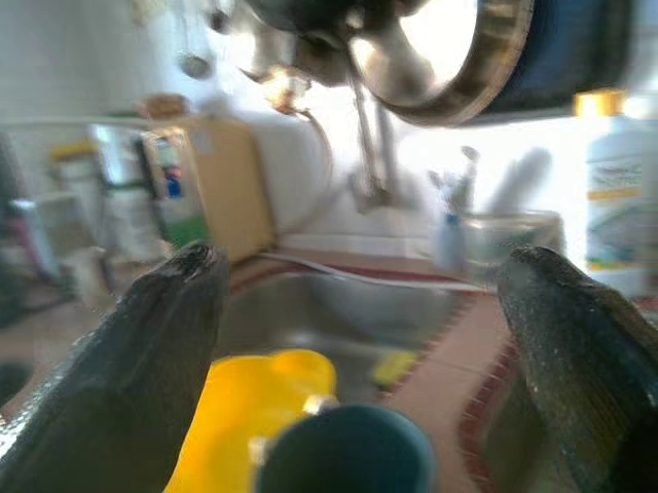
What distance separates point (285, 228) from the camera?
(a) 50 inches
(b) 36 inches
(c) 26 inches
(b)

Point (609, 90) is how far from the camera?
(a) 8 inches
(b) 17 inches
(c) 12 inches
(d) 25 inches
(b)

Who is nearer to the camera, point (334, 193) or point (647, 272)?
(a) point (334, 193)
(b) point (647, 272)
(b)

